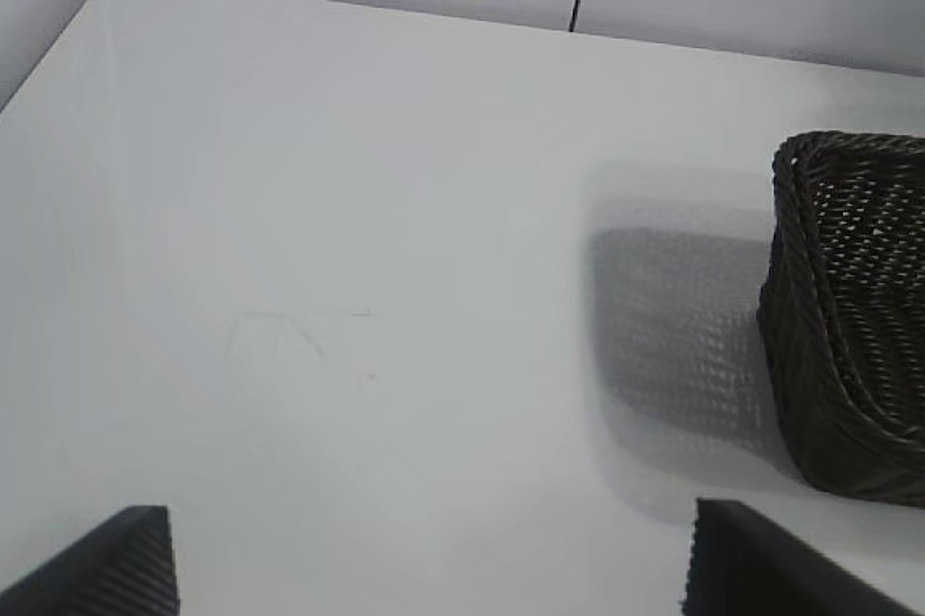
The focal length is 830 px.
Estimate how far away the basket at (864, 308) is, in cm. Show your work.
Real span ≈ 19.5 cm
Opposite edges: (850, 134), (850, 497)
Apparent span = 497 - 134 = 363 px
Depth = focal length × real span / apparent span = 830 × 19.5 / 363 = 44.6 cm
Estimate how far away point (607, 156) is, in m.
0.554
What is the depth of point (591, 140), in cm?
56.3
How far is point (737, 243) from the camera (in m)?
0.515
